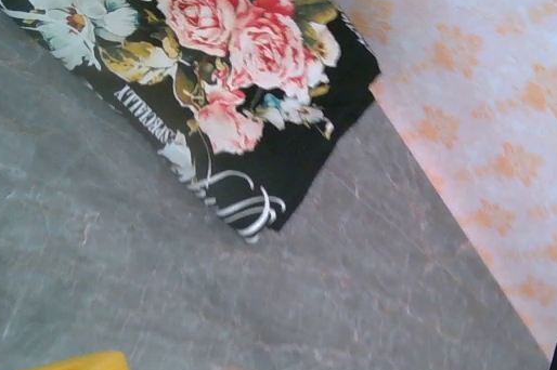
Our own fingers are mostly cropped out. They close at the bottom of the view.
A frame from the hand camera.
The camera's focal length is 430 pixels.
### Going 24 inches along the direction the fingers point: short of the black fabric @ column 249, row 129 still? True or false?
false

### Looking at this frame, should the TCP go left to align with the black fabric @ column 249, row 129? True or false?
true

